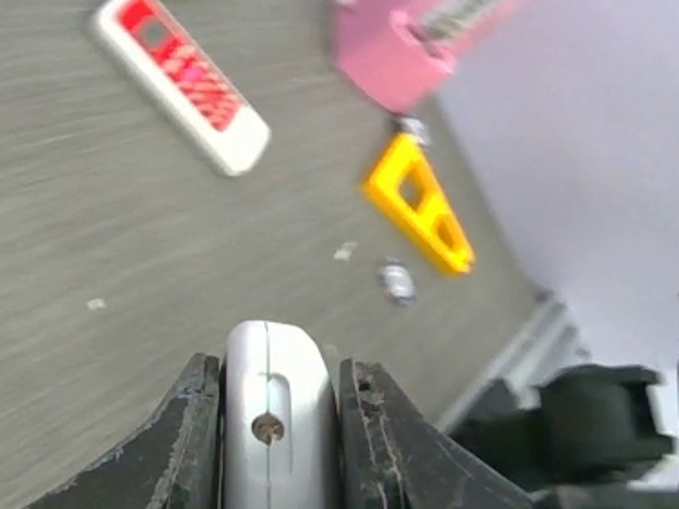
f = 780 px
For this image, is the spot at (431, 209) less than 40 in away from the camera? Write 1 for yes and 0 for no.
1
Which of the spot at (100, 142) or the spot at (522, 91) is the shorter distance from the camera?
the spot at (100, 142)
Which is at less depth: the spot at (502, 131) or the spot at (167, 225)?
the spot at (167, 225)
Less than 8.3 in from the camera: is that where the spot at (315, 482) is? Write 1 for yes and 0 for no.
1
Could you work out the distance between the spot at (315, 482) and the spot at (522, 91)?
30.2 in
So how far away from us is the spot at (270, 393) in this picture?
4.9 in
